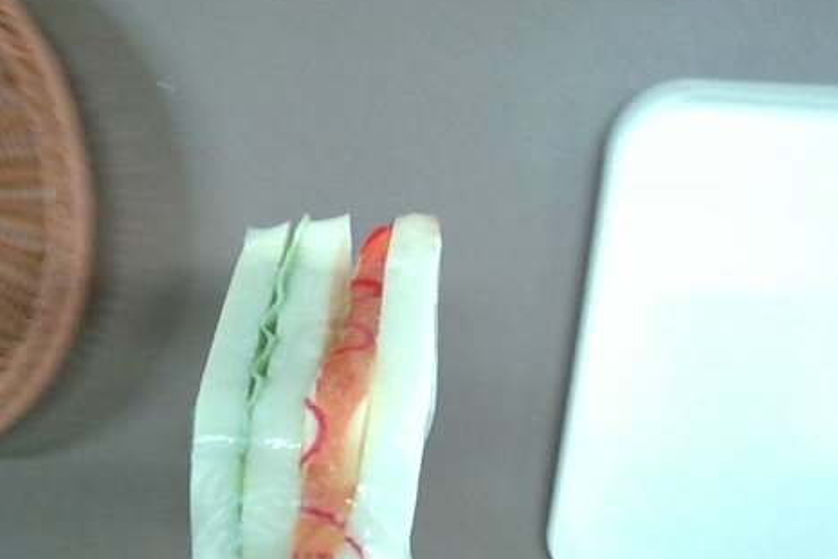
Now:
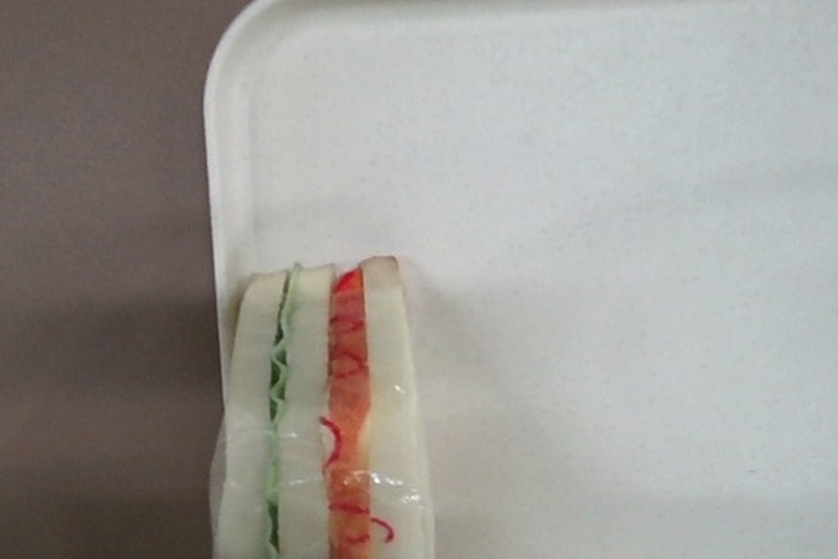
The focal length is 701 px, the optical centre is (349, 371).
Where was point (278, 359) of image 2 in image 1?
moved
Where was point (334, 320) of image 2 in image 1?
moved
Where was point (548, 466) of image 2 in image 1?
[777, 390]
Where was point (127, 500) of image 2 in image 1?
[484, 388]
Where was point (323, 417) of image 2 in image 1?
moved
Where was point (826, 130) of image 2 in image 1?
out of view
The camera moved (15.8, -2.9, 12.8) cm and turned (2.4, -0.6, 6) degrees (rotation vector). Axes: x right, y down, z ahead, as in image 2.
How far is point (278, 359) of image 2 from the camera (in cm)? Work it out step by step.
In image 1: it moved, so can't triangulate
Depth ≈ 16.8 cm
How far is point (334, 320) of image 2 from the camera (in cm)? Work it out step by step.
In image 1: it moved, so can't triangulate
Depth ≈ 17.6 cm
